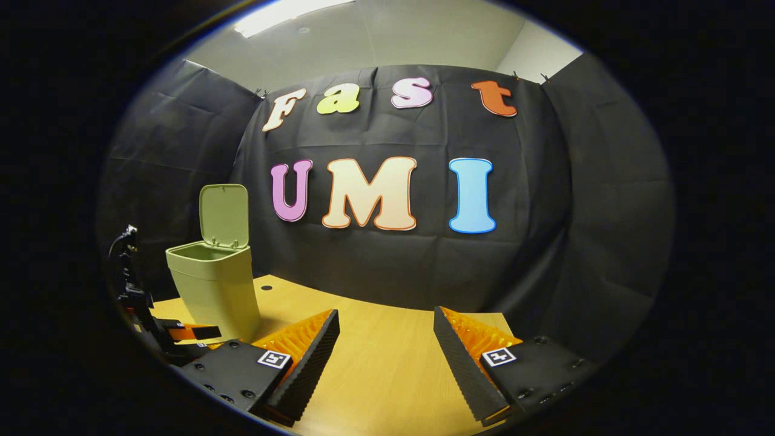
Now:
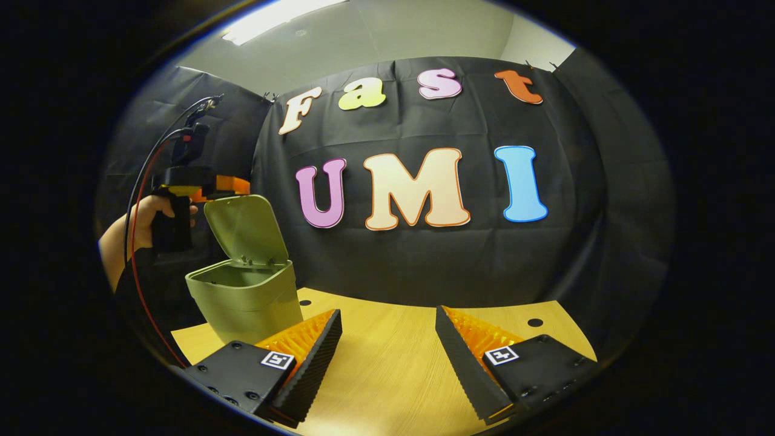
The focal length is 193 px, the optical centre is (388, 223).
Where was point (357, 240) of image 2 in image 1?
[315, 235]
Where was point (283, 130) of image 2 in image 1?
[266, 127]
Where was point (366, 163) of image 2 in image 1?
[329, 166]
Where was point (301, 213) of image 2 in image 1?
[271, 206]
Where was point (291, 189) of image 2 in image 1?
[266, 183]
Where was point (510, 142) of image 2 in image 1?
[468, 154]
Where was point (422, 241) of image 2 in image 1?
[370, 242]
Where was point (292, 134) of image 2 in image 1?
[274, 132]
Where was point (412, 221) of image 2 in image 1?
[362, 222]
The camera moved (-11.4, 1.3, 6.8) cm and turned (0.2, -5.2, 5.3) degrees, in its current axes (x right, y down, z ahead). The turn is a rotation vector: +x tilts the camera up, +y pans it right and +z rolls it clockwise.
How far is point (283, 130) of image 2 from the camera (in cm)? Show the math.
Match in image 1: (266, 127)
Lens distortion: too large to triangulate
Depth by eye ≈ 85.3 cm
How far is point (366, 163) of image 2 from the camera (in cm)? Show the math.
Match in image 1: (329, 166)
Lens distortion: too large to triangulate
Depth by eye ≈ 71.3 cm
